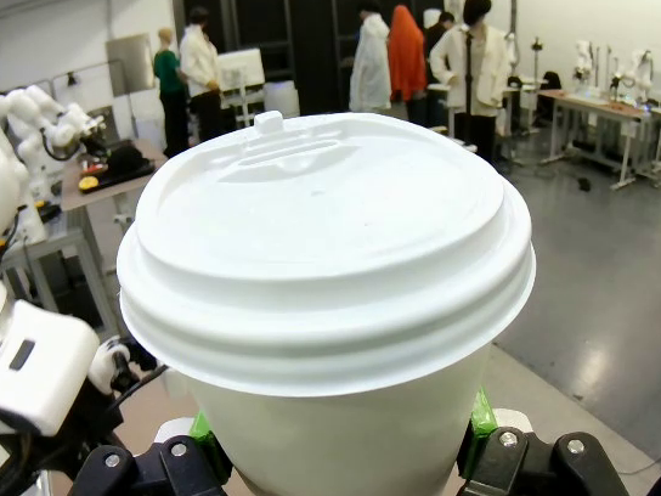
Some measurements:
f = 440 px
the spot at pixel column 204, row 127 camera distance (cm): 420.6
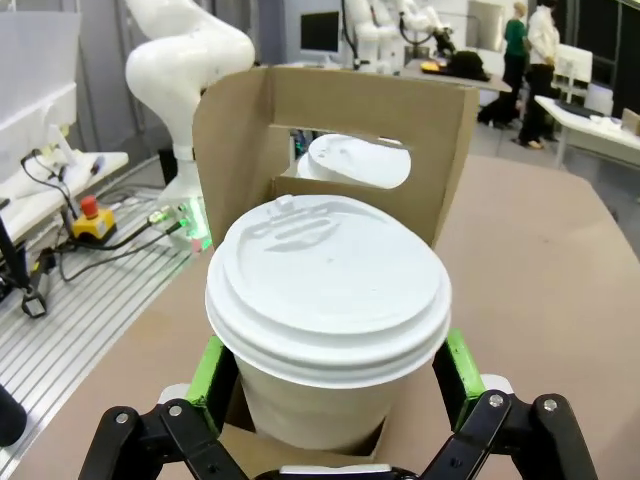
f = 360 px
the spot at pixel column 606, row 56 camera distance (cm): 397.0
